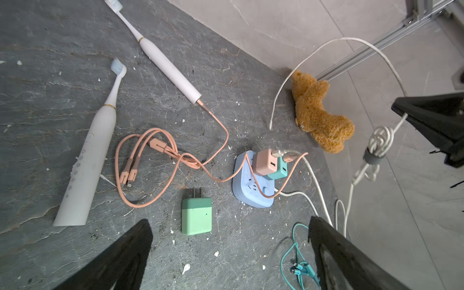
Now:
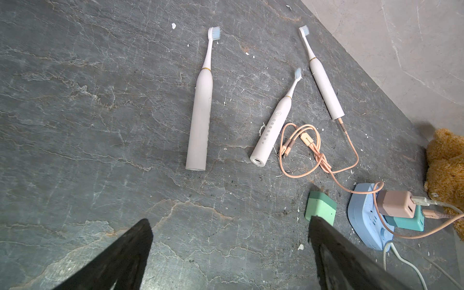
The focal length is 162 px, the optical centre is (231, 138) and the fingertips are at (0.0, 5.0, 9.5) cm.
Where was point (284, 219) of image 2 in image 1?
[153, 258]
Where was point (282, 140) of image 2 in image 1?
[118, 166]
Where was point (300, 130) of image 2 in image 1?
[145, 139]
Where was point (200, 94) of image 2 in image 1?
out of view
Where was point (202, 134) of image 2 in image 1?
out of view
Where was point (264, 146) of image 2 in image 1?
[71, 199]
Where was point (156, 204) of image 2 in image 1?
out of view
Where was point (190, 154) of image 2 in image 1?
out of view
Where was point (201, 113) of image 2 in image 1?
out of view
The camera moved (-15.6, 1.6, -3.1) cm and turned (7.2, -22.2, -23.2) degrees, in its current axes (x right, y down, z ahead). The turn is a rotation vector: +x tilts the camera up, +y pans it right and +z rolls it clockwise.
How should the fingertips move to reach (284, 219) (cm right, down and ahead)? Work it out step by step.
In image 1: (153, 258)
Lens distortion: small
Without the rotation = (153, 258) rotated by (-7.2, 22.2, 23.2) degrees = (176, 243)
Disparity in x = 176 - 284 = -108 px
Pixels from centre = 176 - 231 = -55 px
Depth = (focal length * move right - pixels from centre * move ahead) / disparity = (162 * (-15.6) - (-55) * (-3.1)) / (-108) = (-2527.2 - 170.5) / (-108) = -2697.7 / (-108) = 25.0 cm
Right of the camera ≈ 8.1 cm
Down from the camera ≈ 11.7 cm
Offset = (right, down, depth) - fingertips = (8.1, 11.7, 25.0) - (0.0, 5.0, 9.5) = (8.1, 6.7, 15.5) cm
Would closing now pinch that exact spot? no
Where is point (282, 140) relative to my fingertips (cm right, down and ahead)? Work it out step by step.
In image 1: (118, 166)
Lens distortion: small
Without the rotation = (118, 166) rotated by (-7.2, 22.2, 23.2) degrees = (187, 152)
Disparity in x = 187 - 282 = -95 px
Pixels from centre = 187 - 231 = -44 px
Depth = (focal length * move right - pixels from centre * move ahead) / disparity = (162 * (-15.6) - (-44) * (-3.1)) / (-95) = (-2527.2 - 136.4) / (-95) = -2663.6 / (-95) = 28.0 cm
Right of the camera = (x - centre x) * depth / focal length = (282 - 231) * 28.0 / 162 = 8.8 cm
Down from the camera = (y - centre y) * depth / focal length = (140 - 138) * 28.0 / 162 = 0.3 cm
Offset = (right, down, depth) - fingertips = (8.8, 0.3, 28.0) - (0.0, 5.0, 9.5) = (8.8, -4.7, 18.5) cm
Would closing now pinch that exact spot? no
